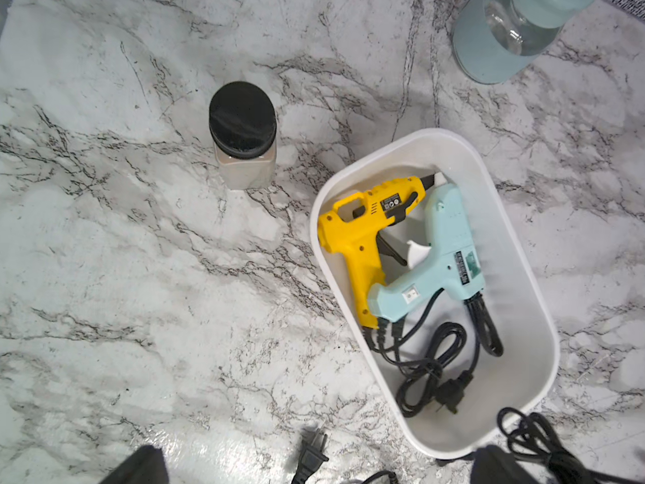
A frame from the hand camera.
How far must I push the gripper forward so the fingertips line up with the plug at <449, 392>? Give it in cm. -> approx. 17.9cm
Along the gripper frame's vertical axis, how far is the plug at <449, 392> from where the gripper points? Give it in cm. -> down by 15.9cm
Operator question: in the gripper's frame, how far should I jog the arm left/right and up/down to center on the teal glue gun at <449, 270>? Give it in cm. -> right by 12.0cm, down by 4.8cm
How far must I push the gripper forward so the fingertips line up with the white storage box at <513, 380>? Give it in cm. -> approx. 17.7cm
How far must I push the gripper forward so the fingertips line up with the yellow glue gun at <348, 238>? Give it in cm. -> approx. 20.4cm
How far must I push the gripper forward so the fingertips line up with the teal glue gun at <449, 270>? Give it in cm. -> approx. 20.5cm
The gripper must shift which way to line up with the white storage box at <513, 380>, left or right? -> right
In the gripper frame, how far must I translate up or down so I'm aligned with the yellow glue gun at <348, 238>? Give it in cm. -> down by 2.0cm
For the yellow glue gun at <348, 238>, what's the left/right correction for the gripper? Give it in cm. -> right by 3.0cm
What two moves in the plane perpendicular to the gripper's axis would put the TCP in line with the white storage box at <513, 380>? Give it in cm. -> right by 18.6cm, down by 14.1cm
